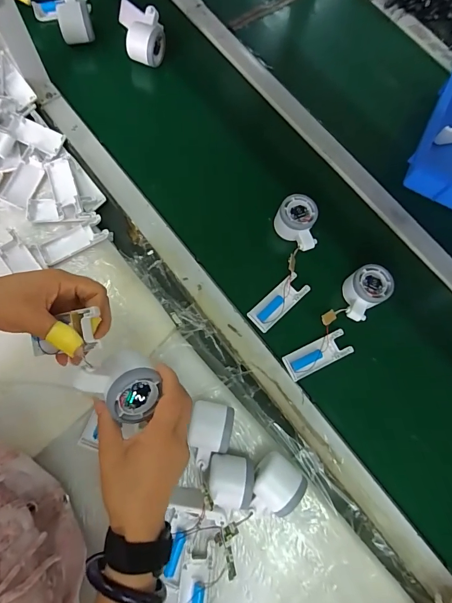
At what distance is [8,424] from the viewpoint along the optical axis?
458mm

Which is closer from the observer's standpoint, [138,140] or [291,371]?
[291,371]

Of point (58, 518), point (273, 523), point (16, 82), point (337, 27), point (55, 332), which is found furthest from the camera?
point (337, 27)

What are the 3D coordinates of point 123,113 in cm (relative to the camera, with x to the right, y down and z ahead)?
(-20.9, -38.3, 69.9)

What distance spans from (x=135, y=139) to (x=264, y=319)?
18.57 inches

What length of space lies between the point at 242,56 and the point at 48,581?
0.82m

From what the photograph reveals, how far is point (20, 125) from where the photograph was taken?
0.55m

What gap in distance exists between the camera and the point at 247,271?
24.47 inches

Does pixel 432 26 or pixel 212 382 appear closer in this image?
pixel 212 382

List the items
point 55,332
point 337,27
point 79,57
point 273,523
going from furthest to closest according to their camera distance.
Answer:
1. point 337,27
2. point 79,57
3. point 273,523
4. point 55,332

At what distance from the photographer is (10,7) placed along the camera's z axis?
47.4cm

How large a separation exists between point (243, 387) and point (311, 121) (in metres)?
0.50

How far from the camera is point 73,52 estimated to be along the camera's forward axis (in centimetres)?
65.4

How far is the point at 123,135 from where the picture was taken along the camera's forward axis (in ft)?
2.32

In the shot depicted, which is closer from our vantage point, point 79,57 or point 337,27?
point 79,57

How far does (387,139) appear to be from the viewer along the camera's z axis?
699mm

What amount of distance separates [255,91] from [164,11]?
9.95 inches

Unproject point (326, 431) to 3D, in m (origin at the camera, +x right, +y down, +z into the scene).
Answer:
(0.143, 0.186, 0.508)

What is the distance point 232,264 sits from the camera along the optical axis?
638 millimetres

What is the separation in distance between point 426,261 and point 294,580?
0.51 metres

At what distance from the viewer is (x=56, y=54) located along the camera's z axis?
655 mm

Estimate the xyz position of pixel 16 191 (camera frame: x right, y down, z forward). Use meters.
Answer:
(-0.328, -0.172, 0.530)

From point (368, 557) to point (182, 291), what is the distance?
0.44 meters
